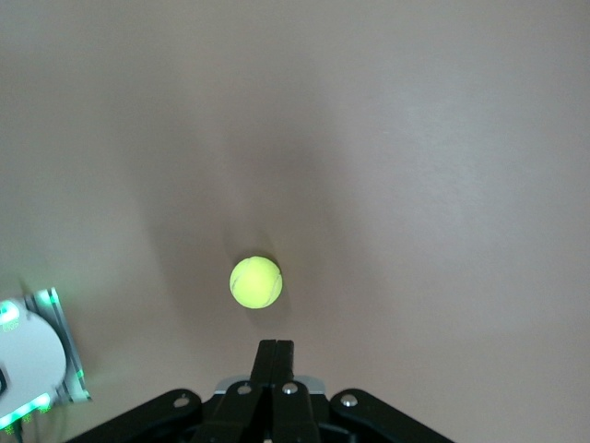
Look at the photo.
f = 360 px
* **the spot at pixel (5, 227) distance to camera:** 52.9 centimetres.
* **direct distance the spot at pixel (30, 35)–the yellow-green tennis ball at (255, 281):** 43.4 centimetres.
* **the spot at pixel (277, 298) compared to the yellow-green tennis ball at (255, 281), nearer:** The yellow-green tennis ball at (255, 281).
